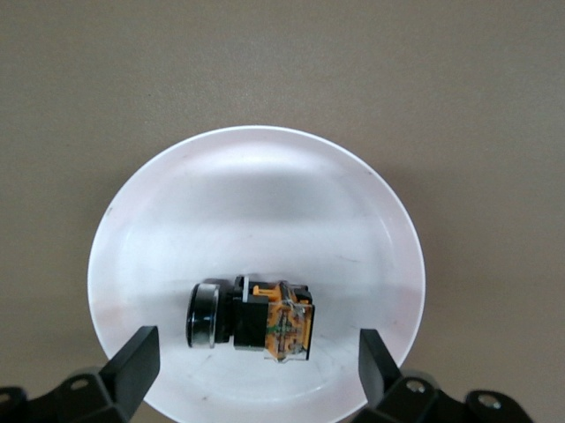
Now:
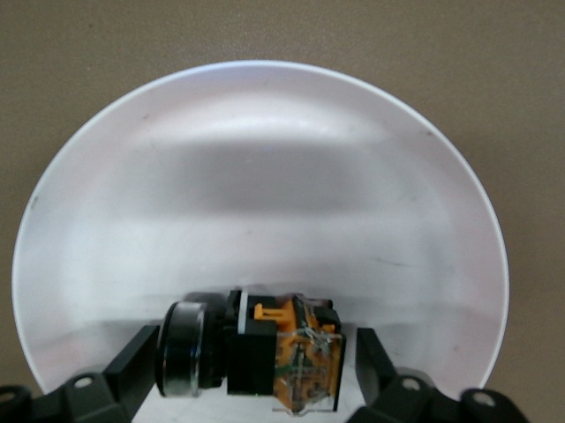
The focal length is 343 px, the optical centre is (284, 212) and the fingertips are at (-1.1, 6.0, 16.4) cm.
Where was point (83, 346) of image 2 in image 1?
[126, 316]
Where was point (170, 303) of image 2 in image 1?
[193, 285]
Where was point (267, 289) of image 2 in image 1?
[262, 277]
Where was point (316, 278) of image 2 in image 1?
[296, 270]
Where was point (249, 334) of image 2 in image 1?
[250, 302]
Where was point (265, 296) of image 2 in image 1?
[260, 282]
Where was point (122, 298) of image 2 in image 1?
[157, 282]
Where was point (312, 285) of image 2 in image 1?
[294, 274]
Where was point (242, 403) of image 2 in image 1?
[244, 353]
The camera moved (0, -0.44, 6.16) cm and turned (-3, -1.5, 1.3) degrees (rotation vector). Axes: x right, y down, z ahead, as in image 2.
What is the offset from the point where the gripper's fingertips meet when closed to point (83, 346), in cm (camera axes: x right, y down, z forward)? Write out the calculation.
In image 1: (126, 316)
Lens distortion: small
Without the rotation = (126, 316) rotated by (3, 1.5, -1.3) degrees = (141, 299)
Shift in x = 141 - 83 = 58 px
Pixels from centre = 141 - 284 = -143 px
Depth = (focal length · move right - pixels from centre · move ahead) / shift = (343 · 0 - (-143) · 6.16) / 58 = (0 - (-880.88)) / 58 = 880.88 / 58 = 15.2 cm
Right of the camera = (x - centre x) · depth / focal length = (83 - 284) · 15.2 / 343 = -8.9 cm
Down from the camera = (y - centre y) · depth / focal length = (346 - 212) · 15.2 / 343 = 5.9 cm
From the fingertips = (right, down, depth) - fingertips = (-8.9, 5.9, 15.2) - (-1.1, 6.0, 16.4) = (-7.8, -0.1, -1.2) cm
Between the fingers? no
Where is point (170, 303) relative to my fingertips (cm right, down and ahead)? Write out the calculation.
In image 1: (193, 285)
Lens distortion: small
Without the rotation = (193, 285) rotated by (3, 1.5, -1.3) degrees = (205, 268)
Shift in x = 205 - 170 = 35 px
Pixels from centre = 205 - 284 = -79 px
Depth = (focal length · move right - pixels from centre · move ahead) / shift = (343 · 0 - (-79) · 6.16) / 35 = (0 - (-486.64)) / 35 = 486.64 / 35 = 13.9 cm
Right of the camera = (x - centre x) · depth / focal length = (170 - 284) · 13.9 / 343 = -4.6 cm
Down from the camera = (y - centre y) · depth / focal length = (303 - 212) · 13.9 / 343 = 3.7 cm
From the fingertips = (right, down, depth) - fingertips = (-4.6, 3.7, 13.9) - (-1.1, 6.0, 16.4) = (-3.5, -2.3, -2.5) cm
Between the fingers? no
